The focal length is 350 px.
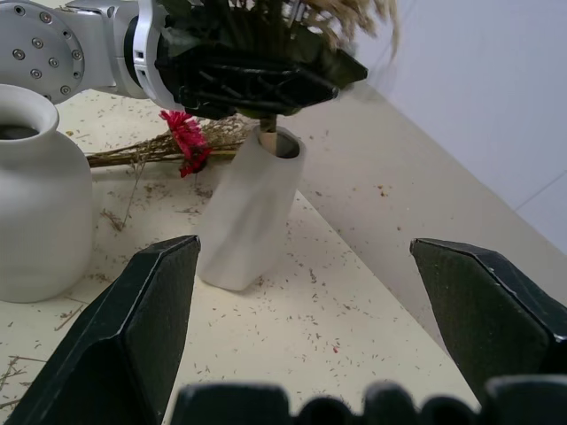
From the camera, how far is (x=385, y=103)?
0.709 meters

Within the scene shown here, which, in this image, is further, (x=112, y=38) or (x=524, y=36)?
(x=524, y=36)

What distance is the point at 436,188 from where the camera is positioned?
2.012ft

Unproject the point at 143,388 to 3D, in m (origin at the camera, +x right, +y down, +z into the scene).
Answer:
(-0.025, 0.032, 0.063)

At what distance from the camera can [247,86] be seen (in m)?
0.178

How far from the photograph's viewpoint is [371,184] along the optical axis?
53.4cm

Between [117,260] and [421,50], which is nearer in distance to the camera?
[117,260]

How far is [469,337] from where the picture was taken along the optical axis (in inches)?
3.02

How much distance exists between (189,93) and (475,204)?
0.599 m

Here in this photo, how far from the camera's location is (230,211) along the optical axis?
26.2 cm

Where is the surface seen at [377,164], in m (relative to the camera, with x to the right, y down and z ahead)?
(0.165, -0.081, 0.584)

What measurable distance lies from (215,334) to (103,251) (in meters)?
0.120

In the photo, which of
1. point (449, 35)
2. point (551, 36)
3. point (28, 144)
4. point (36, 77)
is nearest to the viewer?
point (28, 144)

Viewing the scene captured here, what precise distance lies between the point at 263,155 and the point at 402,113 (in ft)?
1.804

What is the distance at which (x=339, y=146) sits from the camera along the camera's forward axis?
57.0cm

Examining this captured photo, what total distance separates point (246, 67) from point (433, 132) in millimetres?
578

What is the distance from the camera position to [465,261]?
78mm

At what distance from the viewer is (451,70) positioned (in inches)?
23.75

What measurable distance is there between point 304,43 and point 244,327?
23.4 cm

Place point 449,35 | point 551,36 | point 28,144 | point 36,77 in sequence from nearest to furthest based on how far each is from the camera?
point 28,144 < point 36,77 < point 551,36 < point 449,35

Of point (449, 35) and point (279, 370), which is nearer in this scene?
point (279, 370)

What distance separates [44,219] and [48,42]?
0.325 feet

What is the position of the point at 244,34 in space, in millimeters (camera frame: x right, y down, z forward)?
(-17, -86, 168)
